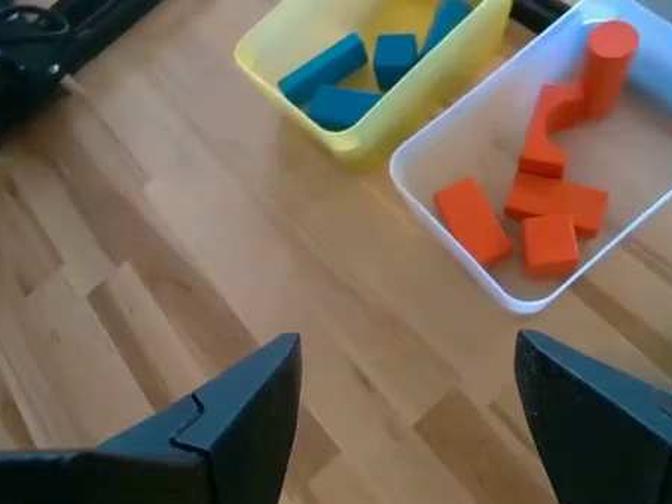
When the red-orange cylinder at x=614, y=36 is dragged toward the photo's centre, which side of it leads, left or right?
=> Left.
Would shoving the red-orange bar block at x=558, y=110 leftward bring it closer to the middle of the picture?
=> Yes.
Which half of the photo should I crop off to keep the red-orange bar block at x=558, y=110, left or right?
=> Left.
